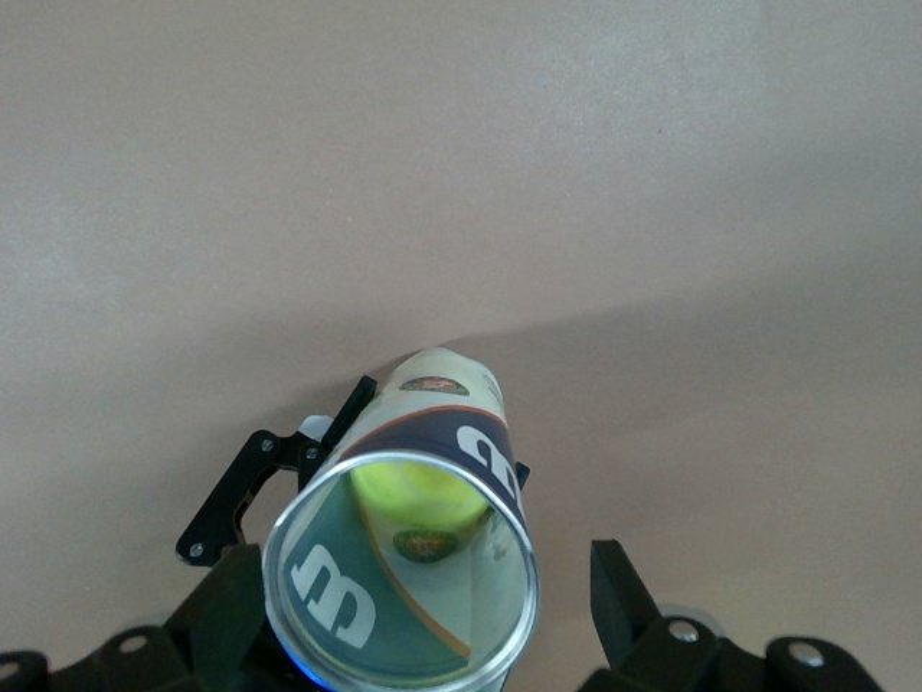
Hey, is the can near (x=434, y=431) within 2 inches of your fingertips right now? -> Yep.
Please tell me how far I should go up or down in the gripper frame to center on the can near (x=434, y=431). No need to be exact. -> Up 3 centimeters.
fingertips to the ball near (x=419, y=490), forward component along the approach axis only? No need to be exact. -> 6 centimeters.
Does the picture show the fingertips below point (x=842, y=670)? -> Nope.
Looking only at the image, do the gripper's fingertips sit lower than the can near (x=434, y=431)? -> Yep.
